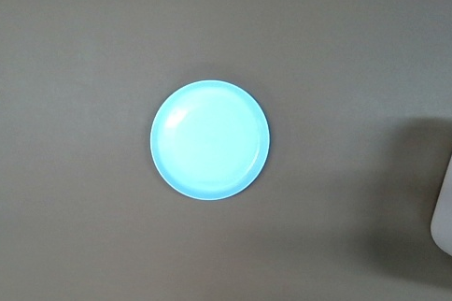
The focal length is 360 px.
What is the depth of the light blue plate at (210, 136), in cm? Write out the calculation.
Actual span ≈ 18.5 cm
Edge pixels: (210, 80), (210, 199)
Apparent span = 199 - 80 = 119 px
Depth = focal length × actual span / apparent span = 360 × 18.5 / 119 = 56.0 cm
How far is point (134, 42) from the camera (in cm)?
57.2
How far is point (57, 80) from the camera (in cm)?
59.6
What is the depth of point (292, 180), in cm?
57.9
